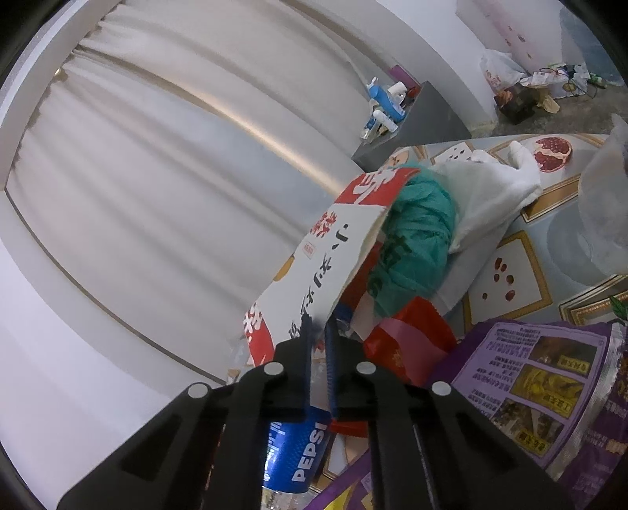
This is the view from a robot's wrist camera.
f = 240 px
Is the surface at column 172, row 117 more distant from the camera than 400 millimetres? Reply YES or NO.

YES.

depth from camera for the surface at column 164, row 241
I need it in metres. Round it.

0.86 metres.

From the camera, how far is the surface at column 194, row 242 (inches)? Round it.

36 inches.

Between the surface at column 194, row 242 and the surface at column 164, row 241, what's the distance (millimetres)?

134 millimetres.

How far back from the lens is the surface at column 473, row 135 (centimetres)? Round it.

94 centimetres.

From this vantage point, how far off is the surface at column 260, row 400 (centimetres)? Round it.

6 centimetres.

